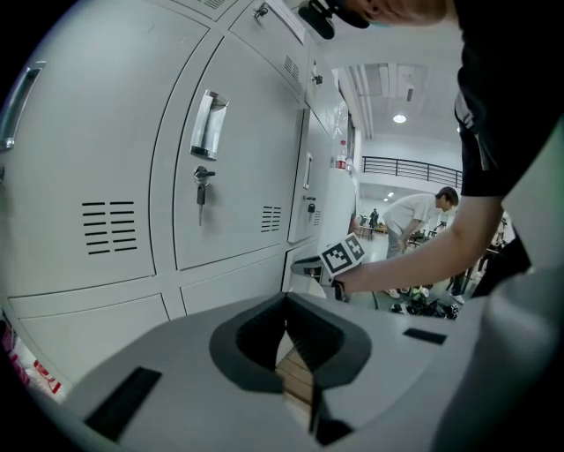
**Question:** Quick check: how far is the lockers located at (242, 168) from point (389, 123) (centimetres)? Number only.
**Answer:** 661.6

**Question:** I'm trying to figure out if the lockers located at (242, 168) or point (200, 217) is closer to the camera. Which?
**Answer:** point (200, 217)

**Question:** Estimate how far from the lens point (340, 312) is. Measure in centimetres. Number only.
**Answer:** 7.1

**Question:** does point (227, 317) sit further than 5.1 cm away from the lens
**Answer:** Yes.

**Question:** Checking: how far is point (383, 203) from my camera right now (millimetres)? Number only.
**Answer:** 4601

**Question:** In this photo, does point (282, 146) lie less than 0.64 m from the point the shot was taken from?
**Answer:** Yes.

